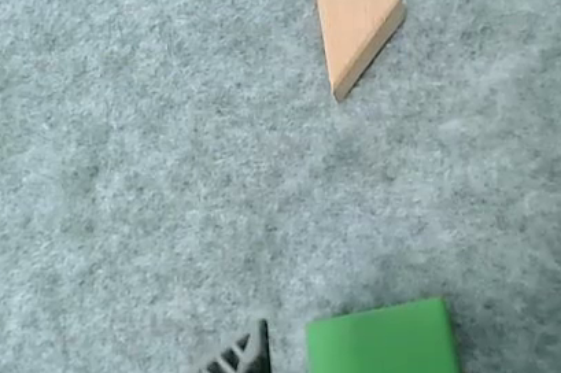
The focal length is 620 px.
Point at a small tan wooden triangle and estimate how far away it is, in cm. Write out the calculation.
Position in the image: (354, 21)
Opposite edges: (321, 32), (402, 20)
Apparent span = sqrt((402 - 321)^2 + (32 - 20)^2) = 82 px
Real span ≈ 2.4 cm
Distance from the camera = focal length * real span / apparent span = 620 * 2.4 / 82 = 18.1 cm
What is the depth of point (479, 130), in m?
0.164
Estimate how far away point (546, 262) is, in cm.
15.0
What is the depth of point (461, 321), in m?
0.152
